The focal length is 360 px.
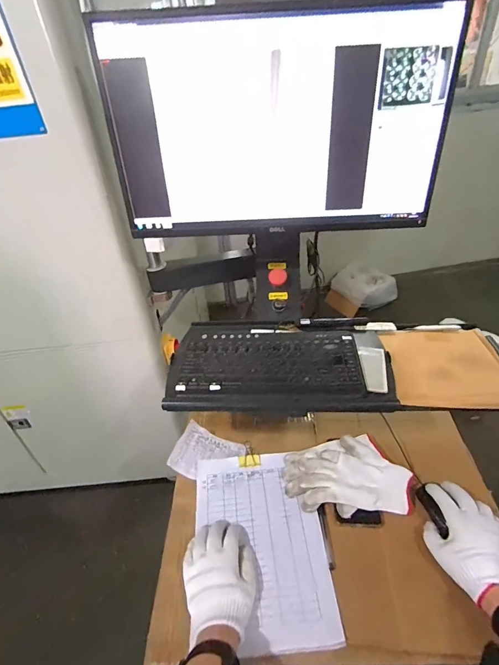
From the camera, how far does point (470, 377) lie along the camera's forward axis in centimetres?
59.0

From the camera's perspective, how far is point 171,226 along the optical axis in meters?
0.670

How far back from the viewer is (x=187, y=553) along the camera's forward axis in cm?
57.1

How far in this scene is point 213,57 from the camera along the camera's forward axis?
1.798 ft

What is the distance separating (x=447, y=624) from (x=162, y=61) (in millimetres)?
922

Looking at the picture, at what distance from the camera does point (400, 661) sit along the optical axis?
0.468 metres

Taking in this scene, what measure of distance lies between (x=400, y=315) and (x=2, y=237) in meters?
1.914

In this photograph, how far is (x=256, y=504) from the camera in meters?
0.641

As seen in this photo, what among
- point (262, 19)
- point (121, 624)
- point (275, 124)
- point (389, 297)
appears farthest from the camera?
point (389, 297)

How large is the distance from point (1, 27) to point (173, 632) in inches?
36.46

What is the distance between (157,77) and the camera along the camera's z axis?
551mm

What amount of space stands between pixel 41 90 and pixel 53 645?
4.878 ft

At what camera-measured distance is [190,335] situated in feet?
2.330

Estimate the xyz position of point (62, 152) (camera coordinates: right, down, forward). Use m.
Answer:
(-0.335, -0.323, 0.649)

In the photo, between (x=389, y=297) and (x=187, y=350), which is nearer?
(x=187, y=350)

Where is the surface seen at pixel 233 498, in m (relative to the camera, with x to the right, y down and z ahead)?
(-0.030, 0.303, 0.652)

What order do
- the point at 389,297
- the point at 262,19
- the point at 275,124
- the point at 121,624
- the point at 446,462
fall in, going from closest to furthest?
the point at 262,19, the point at 275,124, the point at 446,462, the point at 121,624, the point at 389,297

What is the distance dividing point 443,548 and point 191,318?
1.243 metres

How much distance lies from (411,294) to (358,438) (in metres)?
1.607

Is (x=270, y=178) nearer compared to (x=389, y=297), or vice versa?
(x=270, y=178)

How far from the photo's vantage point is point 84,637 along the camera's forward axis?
115.3cm

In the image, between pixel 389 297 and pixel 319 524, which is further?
pixel 389 297

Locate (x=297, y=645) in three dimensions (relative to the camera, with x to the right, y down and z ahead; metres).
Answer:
(0.065, 0.425, 0.484)
